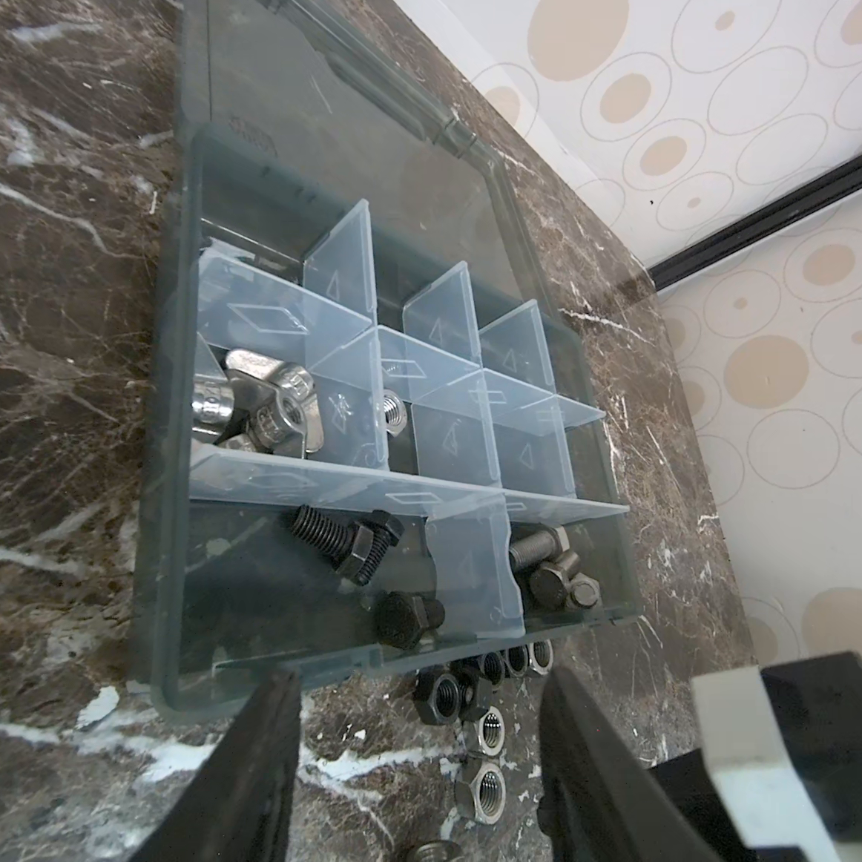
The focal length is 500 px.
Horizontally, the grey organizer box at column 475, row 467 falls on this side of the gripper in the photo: right
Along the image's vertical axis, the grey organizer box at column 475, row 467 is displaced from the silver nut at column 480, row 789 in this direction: up.
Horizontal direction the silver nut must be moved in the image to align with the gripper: left.
